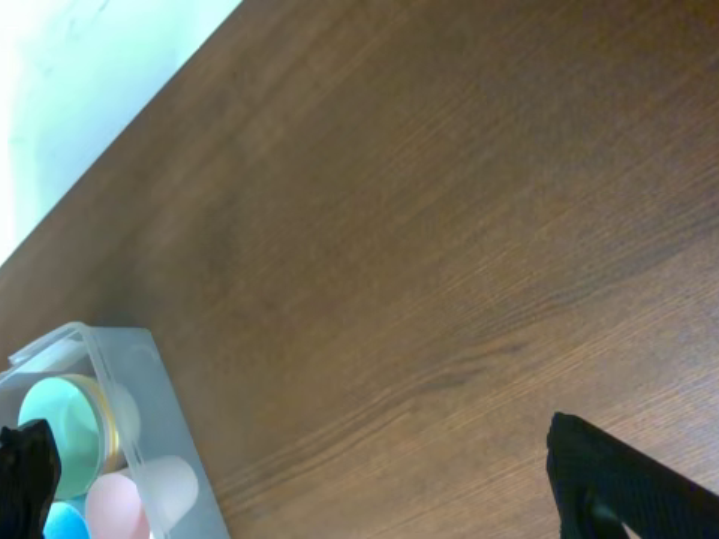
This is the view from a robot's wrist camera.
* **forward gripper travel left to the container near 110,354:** 0.304 meters
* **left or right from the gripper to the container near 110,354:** left
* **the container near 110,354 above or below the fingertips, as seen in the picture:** above
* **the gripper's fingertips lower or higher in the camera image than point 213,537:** higher
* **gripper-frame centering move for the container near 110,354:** 0.170 meters to the left, 0.189 meters down
